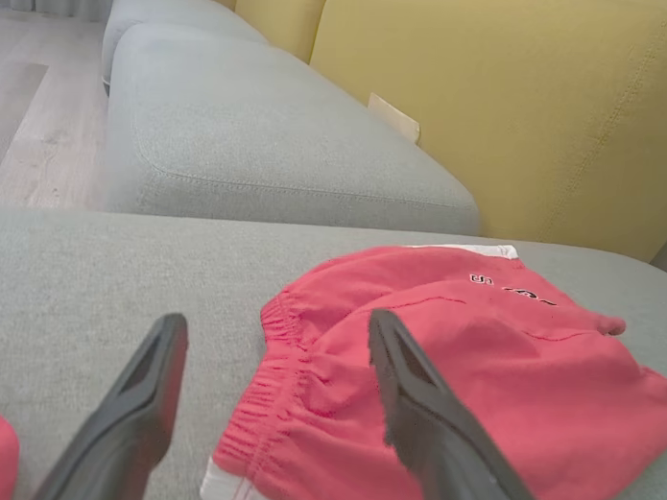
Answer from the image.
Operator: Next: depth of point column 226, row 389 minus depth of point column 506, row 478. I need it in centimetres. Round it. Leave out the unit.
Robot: 16
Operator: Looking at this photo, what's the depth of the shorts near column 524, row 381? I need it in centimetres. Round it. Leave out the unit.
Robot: 26
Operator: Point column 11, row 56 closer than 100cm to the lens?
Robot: No.
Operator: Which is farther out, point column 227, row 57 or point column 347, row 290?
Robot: point column 227, row 57
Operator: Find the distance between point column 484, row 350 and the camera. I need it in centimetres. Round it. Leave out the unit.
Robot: 26
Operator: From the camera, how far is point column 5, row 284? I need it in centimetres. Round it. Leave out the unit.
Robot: 25
